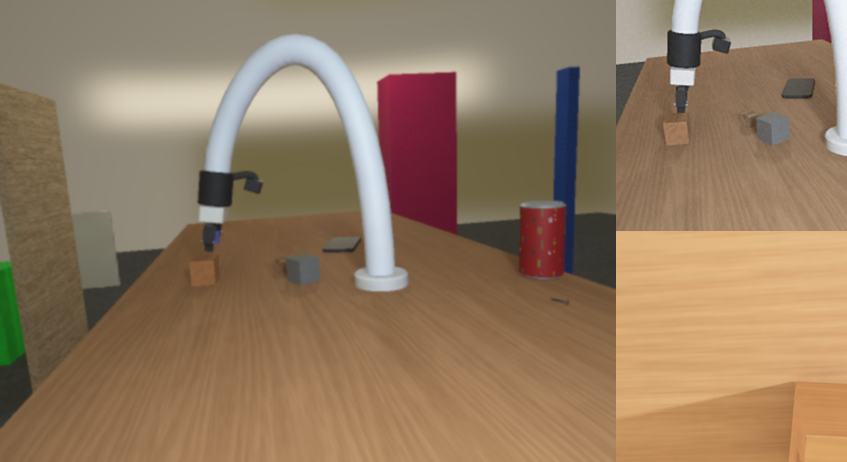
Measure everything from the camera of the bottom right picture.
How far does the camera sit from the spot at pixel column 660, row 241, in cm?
15.6 cm.

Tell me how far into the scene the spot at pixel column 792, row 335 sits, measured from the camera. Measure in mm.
164 mm.

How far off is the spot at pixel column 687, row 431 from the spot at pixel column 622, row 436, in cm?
3.2 cm.

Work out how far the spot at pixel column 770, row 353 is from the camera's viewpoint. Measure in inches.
6.6 in.

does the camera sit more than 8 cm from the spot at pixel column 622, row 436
Yes.

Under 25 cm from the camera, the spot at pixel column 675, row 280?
Yes.

